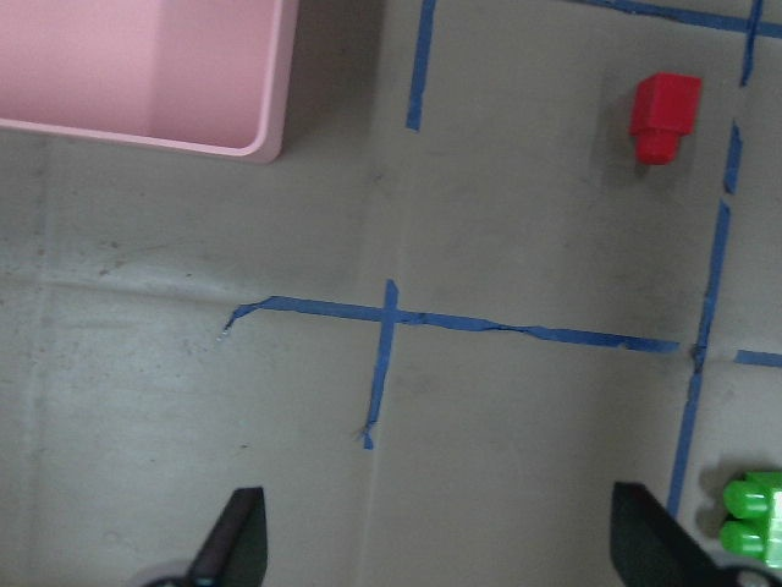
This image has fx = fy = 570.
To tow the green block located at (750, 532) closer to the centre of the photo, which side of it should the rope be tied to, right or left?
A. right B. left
B.
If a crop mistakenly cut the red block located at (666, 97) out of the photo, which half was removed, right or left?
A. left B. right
B.
